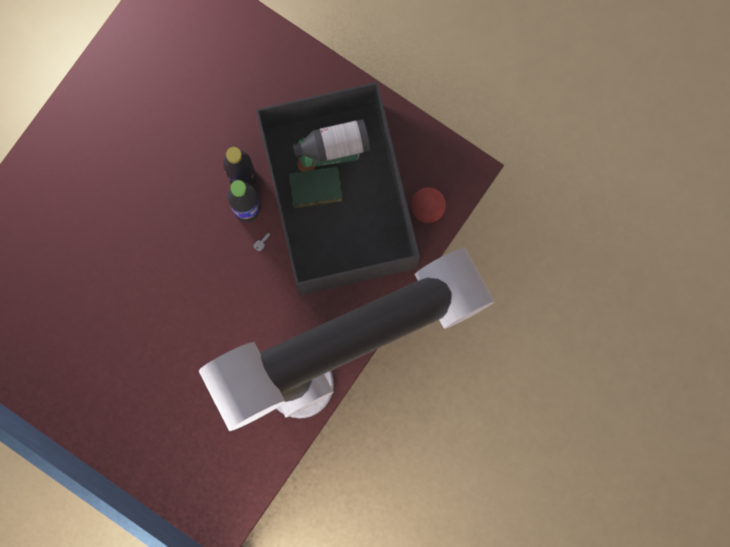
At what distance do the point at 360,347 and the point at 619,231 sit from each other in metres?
1.37

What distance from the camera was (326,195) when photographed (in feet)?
10.64

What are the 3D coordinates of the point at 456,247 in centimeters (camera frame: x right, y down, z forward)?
(23.7, -6.8, 389.1)

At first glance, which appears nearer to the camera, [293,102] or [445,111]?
[293,102]

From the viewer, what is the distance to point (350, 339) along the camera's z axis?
271.3cm

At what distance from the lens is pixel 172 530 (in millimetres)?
3085

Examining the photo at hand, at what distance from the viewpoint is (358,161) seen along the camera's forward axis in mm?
3294

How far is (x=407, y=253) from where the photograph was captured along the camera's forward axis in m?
3.27

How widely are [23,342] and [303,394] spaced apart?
0.67 metres

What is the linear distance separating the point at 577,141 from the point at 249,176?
110.1 cm

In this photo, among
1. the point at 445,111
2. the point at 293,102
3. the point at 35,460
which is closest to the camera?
the point at 35,460

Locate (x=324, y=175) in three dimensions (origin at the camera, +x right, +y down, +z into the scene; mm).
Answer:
(-88, -211, 3249)

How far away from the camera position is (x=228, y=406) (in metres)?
2.60

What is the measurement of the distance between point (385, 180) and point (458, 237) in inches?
25.47

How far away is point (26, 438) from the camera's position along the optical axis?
2928mm

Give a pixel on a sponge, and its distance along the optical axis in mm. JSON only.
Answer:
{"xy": [315, 187], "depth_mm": 3246}

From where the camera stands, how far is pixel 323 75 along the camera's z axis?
3.32m

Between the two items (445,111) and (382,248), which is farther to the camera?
(445,111)
